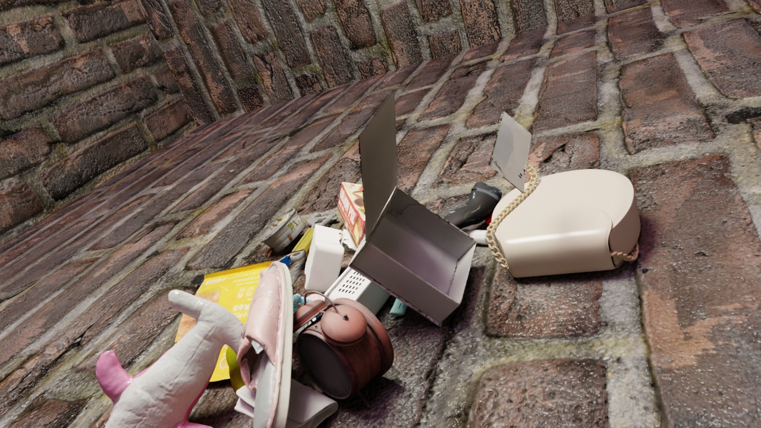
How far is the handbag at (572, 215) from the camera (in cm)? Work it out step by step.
Edges: (487, 227), (641, 227)
Real span parallel to the image plane ≈ 23.6 cm
Apparent span = 641 - 487 = 154 px
Focal length ≈ 550 px
Distance from the camera = focal length × real span / apparent span = 550 × 23.6 / 154 = 84.3 cm
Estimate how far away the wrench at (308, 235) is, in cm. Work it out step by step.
Edges: (325, 214), (292, 252)
Real span parallel to the image plane ≈ 10.9 cm
Apparent span = √((325 - 292)² + (252 - 214)²) = 50 px
Distance from the camera = focal length × real span / apparent span = 550 × 10.9 / 50 = 119.9 cm
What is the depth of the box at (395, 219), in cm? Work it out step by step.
Edges: (359, 133), (454, 310)
Real span parallel to the image plane ≈ 28.7 cm
Apparent span = √((454 - 359)² + (310 - 133)²) = 201 px
Distance from the camera = focal length × real span / apparent span = 550 × 28.7 / 201 = 78.5 cm
